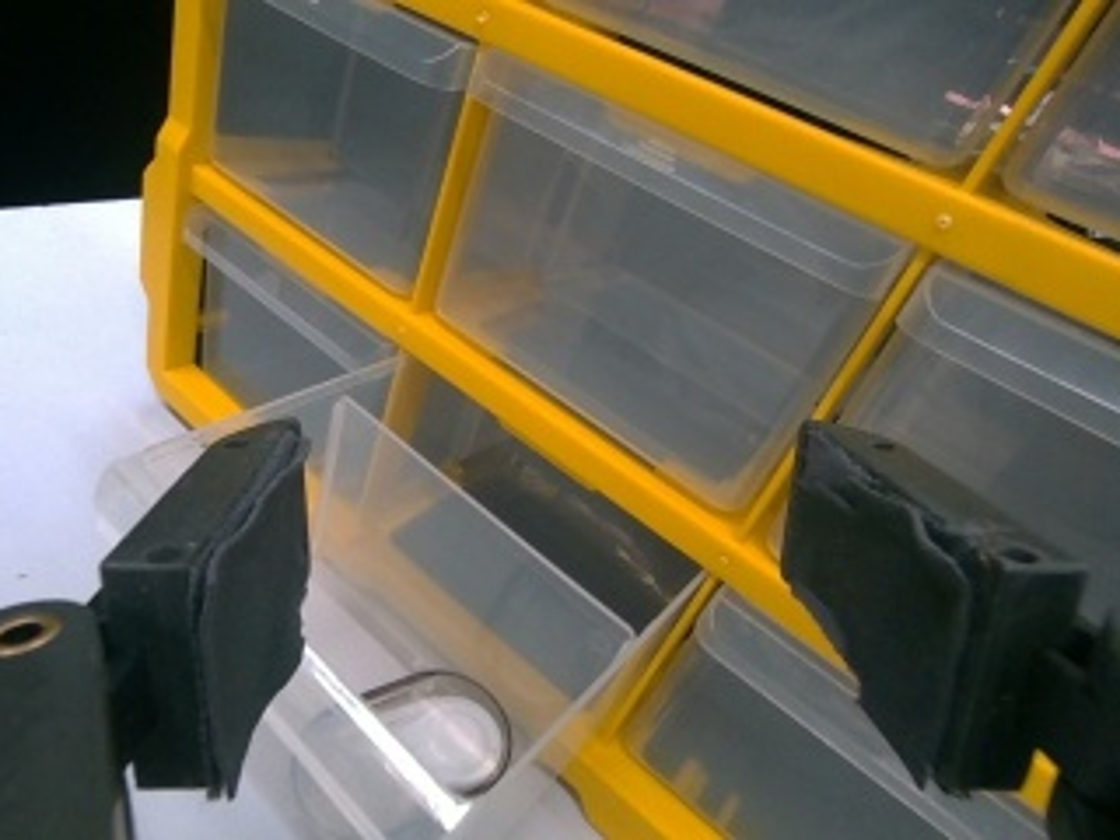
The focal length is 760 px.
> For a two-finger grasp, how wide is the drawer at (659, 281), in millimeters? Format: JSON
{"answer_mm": 79}
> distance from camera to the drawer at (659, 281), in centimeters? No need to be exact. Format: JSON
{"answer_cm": 19}
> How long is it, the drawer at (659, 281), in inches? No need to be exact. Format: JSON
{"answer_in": 4}
